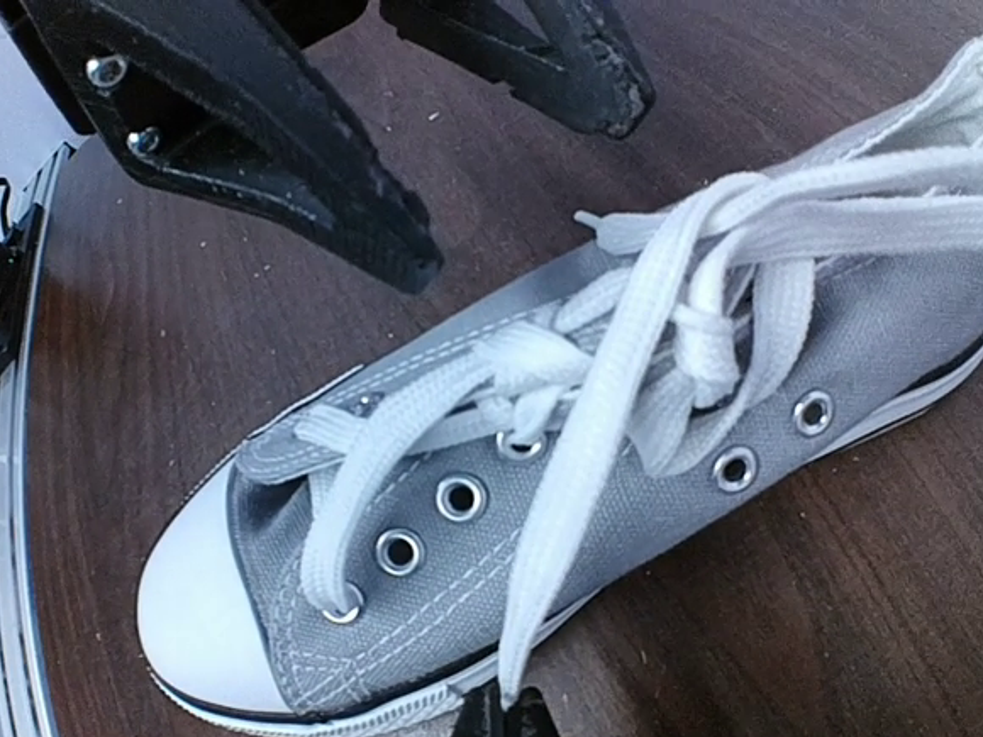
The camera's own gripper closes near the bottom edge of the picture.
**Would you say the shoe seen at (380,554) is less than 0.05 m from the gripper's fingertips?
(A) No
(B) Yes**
(B) Yes

